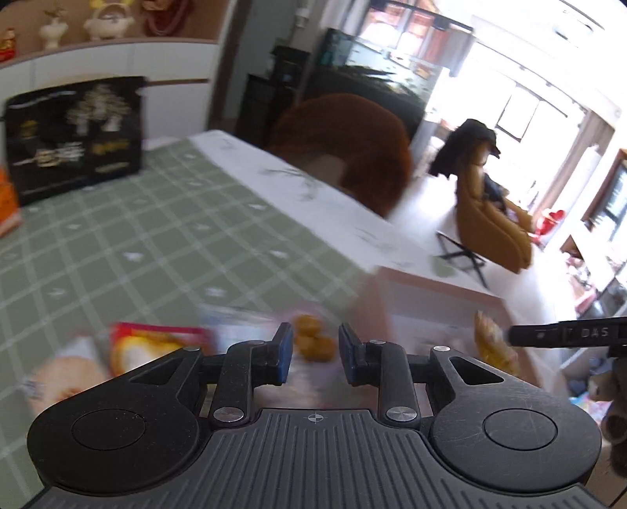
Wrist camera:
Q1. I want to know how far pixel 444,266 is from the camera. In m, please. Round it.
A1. roughly 0.44 m

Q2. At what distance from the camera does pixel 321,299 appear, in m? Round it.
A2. roughly 0.32 m

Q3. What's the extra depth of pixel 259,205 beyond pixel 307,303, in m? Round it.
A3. roughly 0.11 m

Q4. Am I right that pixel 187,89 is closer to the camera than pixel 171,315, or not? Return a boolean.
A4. false

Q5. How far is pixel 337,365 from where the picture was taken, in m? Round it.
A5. roughly 0.27 m

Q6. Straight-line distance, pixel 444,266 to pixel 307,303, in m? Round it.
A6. roughly 0.25 m

